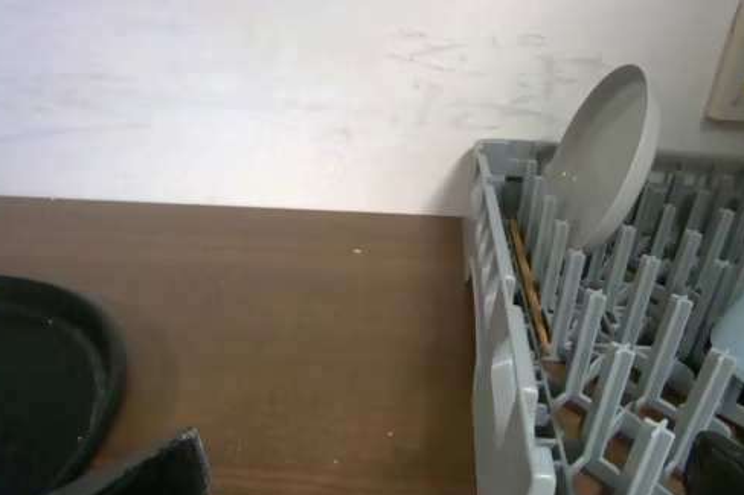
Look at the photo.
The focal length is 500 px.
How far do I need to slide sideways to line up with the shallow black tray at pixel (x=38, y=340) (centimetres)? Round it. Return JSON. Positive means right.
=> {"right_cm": -30}
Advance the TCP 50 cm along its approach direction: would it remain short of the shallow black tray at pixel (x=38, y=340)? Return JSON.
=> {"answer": false}
